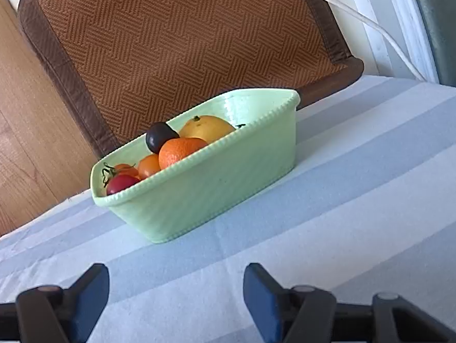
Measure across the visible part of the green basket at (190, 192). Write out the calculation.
Physical span ≈ 14.8 cm
Edge pixels: (112, 211), (295, 112)
Span in the image = √((295 - 112)² + (211 - 112)²) = 208 px
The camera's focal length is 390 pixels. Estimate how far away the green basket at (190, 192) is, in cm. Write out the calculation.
Depth = focal length · physical span / span in the image = 390 · 14.8 / 208 = 27.8 cm
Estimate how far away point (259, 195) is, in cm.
28.2
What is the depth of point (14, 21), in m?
0.470
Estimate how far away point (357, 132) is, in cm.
29.0
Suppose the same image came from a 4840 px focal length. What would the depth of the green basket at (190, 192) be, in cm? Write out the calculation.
Depth = focal length · physical span / span in the image = 4840 · 14.8 / 208 = 344.4 cm
